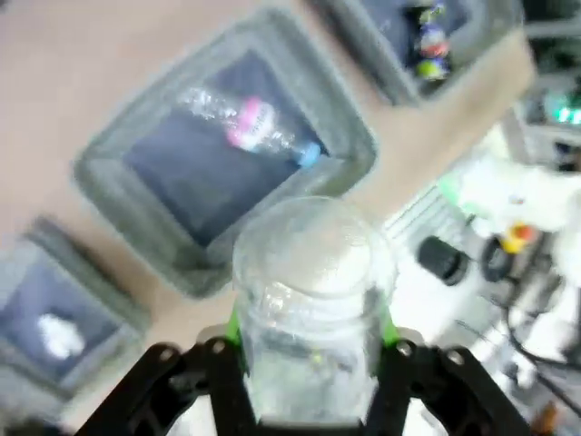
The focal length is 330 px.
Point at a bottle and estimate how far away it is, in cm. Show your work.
Pixel: (255, 127)
Edge pixels: (235, 145), (269, 104)
Span in pixels = sqrt((269 - 235)^2 + (145 - 104)^2) = 53 px
Real span ≈ 5.8 cm
Depth = focal length * real span / span in pixels = 330 * 5.8 / 53 = 36.1 cm
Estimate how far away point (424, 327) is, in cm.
81.4
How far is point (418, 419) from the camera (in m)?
0.787
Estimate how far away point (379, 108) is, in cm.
42.6
